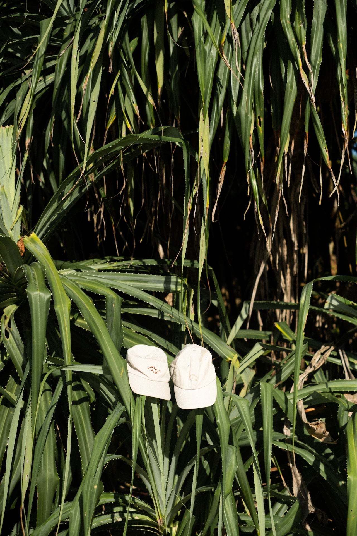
I want to know how far the curled dry leaf at (319, 431) is from the camera. Report lengths in metres. Round it.

2.6 meters

I want to know how far the spot at pixel (185, 361) is from the camera. Report lengths in metres. Round it.

2.3 meters

I want to know how far the spot at pixel (240, 107) is from the camera. Report lengths in metres. Round it.

2.6 meters

I want to know how far the curved brim at (196, 396) is from the camera. Report lengths in metres. Round it.

2.3 meters

